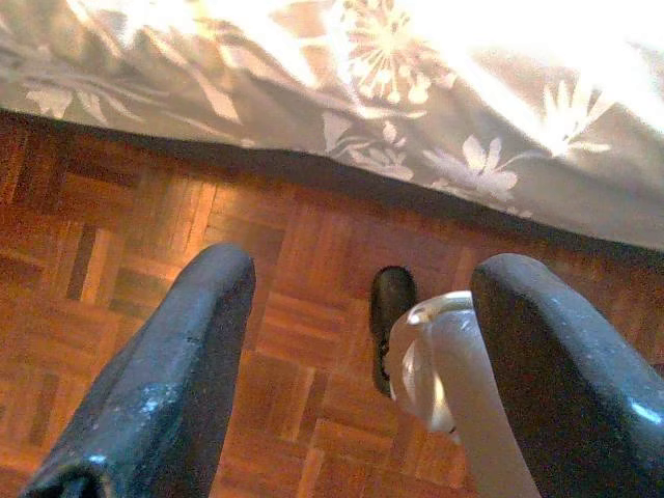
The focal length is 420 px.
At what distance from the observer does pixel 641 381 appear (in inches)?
2.33

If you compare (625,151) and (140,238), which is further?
(140,238)

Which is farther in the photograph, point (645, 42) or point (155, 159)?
point (155, 159)

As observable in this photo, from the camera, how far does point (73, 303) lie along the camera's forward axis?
69.3 cm

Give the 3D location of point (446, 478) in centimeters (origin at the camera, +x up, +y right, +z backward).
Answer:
(-37.8, 18.9, -68.2)

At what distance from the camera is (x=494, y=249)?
66.1 cm

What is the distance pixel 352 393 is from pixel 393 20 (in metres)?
0.573

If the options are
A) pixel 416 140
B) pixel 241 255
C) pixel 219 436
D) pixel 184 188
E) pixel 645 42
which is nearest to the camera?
pixel 219 436

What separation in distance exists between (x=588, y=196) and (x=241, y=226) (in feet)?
1.632

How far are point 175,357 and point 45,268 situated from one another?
782mm

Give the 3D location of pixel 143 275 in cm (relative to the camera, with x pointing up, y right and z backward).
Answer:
(-4.4, -30.9, -68.5)

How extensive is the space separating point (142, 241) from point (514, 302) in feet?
2.275

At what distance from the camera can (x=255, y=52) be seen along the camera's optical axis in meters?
0.265

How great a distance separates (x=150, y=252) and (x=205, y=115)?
410 mm

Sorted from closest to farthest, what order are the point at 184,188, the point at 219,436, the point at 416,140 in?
the point at 219,436, the point at 416,140, the point at 184,188

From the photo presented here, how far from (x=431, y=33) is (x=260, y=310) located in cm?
52.3

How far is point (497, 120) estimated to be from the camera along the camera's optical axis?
10.39 inches

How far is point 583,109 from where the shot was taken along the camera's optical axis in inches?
9.73

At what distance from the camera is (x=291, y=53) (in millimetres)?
261

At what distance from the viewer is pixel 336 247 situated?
67.1 cm

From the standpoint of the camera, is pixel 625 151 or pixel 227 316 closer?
pixel 227 316

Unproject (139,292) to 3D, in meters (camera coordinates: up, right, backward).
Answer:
(-0.071, -0.316, -0.685)

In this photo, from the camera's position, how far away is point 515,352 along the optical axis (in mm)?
85
